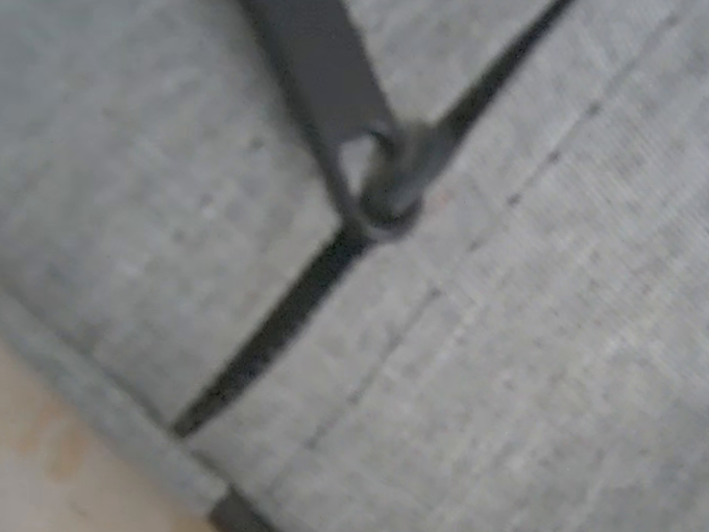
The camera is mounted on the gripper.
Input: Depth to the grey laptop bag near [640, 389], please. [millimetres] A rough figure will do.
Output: 76 millimetres, roughly.
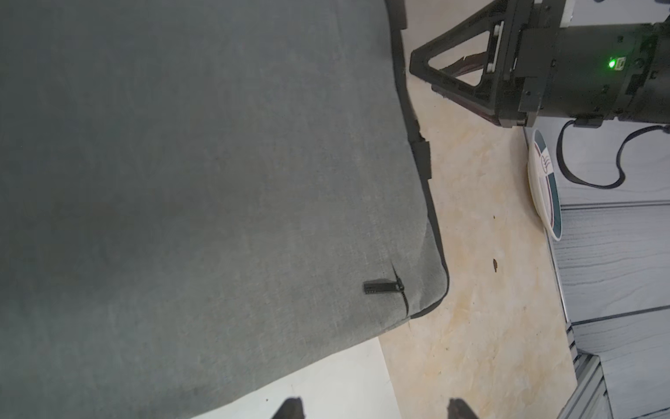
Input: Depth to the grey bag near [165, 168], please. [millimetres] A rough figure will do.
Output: 169 millimetres, roughly.
